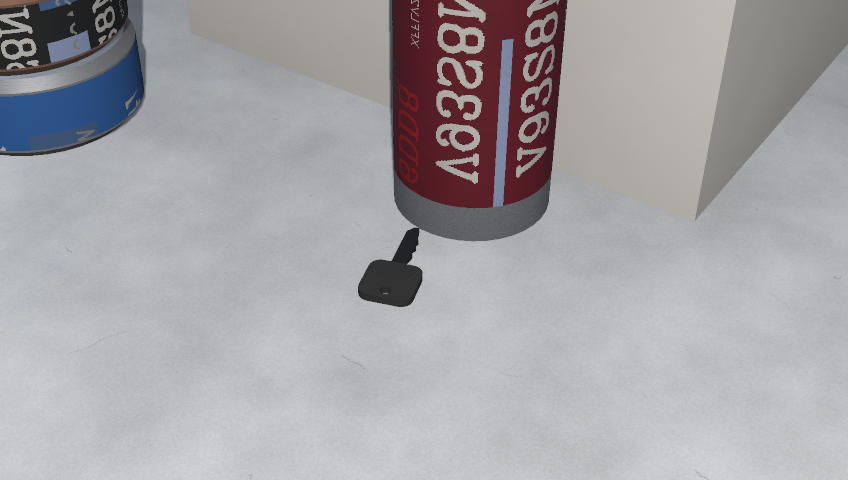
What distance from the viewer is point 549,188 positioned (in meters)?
0.436

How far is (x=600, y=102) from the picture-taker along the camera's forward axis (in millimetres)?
431

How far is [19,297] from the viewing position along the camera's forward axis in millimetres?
394

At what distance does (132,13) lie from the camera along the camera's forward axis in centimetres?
56.6

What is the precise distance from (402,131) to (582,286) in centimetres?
8.4

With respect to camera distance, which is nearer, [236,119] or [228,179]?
[228,179]

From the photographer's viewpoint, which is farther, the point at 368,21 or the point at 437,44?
the point at 368,21

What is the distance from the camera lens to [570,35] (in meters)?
0.423

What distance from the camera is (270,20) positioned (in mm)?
513

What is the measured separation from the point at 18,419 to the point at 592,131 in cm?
22.9

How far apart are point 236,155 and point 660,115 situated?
16.9 cm

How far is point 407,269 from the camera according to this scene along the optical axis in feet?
1.324

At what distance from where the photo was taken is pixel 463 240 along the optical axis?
422 mm

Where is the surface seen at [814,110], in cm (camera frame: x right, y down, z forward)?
(16.9, -5.6, 49.8)

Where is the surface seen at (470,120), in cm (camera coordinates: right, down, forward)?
(1.6, -4.1, 39.1)

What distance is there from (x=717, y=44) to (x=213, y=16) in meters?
0.247

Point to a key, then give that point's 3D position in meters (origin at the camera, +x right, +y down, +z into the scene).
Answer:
(393, 276), at (-0.011, 0.013, 0.400)

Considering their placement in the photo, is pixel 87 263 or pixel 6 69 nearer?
pixel 87 263
